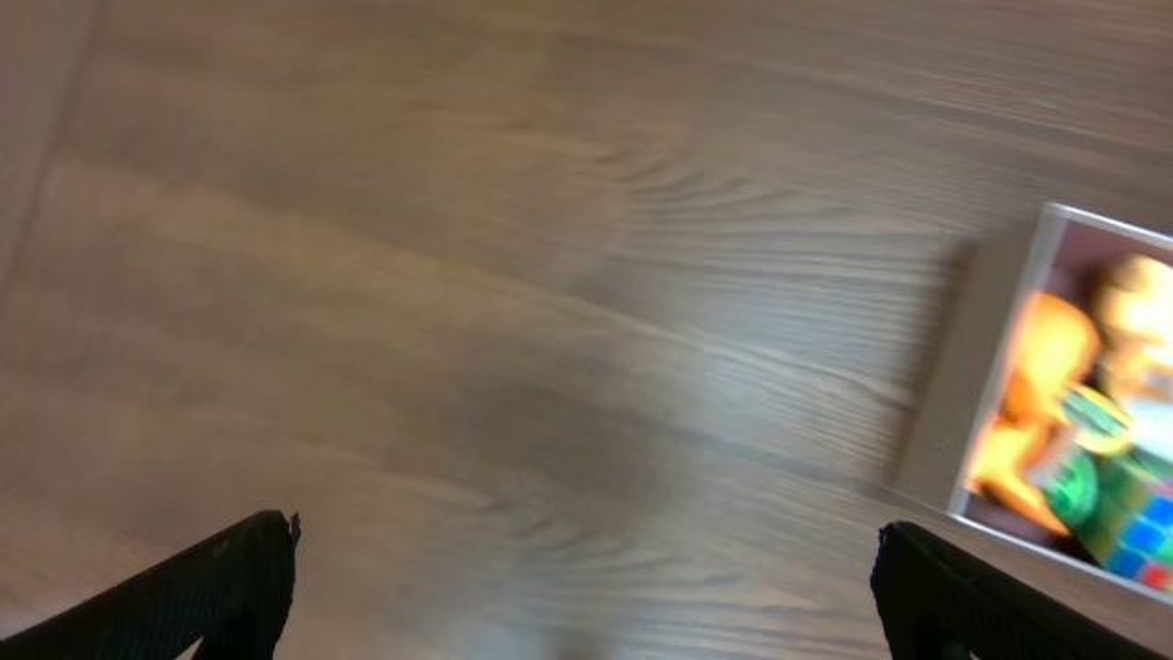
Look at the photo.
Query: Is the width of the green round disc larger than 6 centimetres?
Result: no
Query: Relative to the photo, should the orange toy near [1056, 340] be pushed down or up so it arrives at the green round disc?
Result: down
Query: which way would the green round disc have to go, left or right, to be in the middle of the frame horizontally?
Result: left
